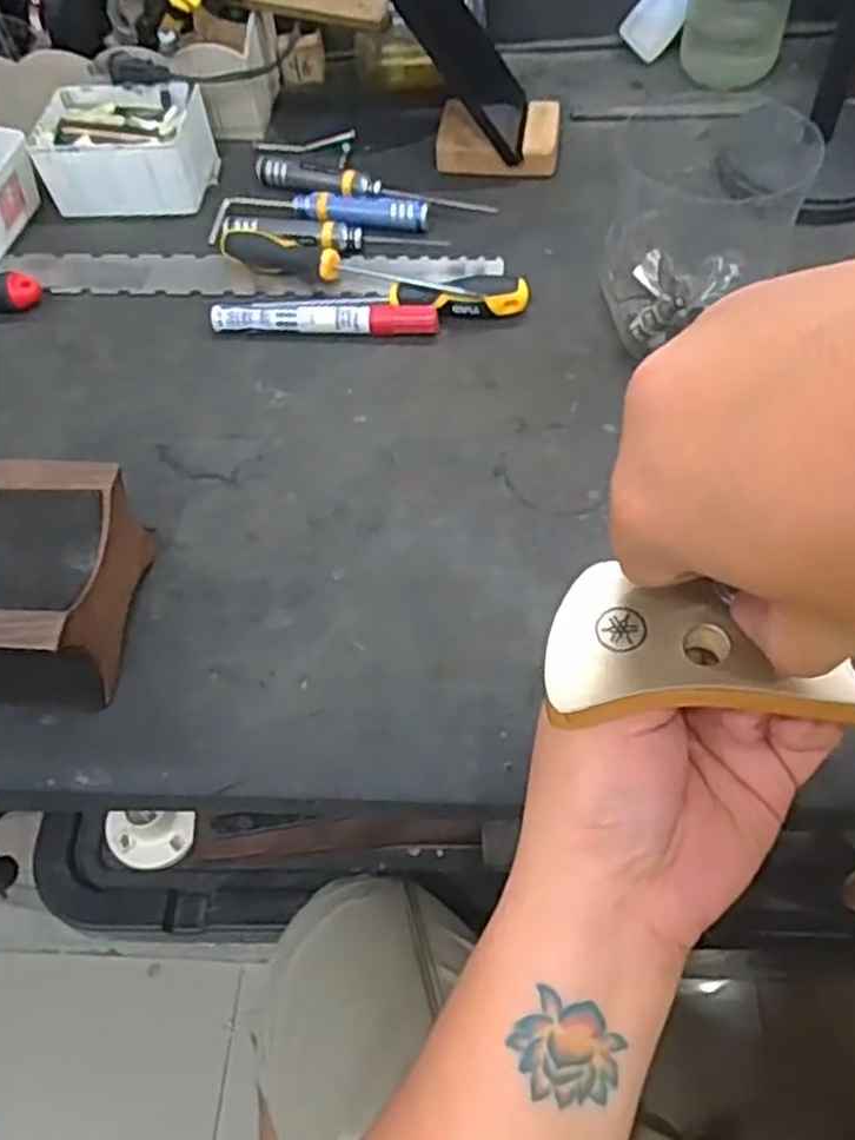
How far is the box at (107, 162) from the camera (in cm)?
57.6
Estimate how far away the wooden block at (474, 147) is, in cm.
57.3
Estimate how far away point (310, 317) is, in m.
0.491
